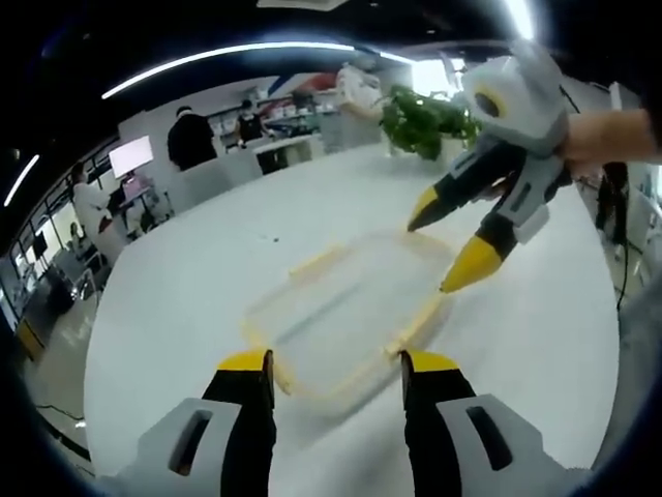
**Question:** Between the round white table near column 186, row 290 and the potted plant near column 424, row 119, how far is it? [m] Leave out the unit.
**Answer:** 0.720

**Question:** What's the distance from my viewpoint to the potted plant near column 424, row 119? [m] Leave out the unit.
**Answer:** 0.526

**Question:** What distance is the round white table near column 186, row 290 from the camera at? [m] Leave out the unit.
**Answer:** 0.311

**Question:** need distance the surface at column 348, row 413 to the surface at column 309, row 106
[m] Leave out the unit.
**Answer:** 4.688

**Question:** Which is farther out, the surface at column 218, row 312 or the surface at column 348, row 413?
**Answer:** surface at column 218, row 312

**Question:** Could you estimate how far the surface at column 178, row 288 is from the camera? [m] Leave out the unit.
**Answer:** 0.318

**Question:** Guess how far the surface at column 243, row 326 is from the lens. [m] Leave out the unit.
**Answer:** 0.235

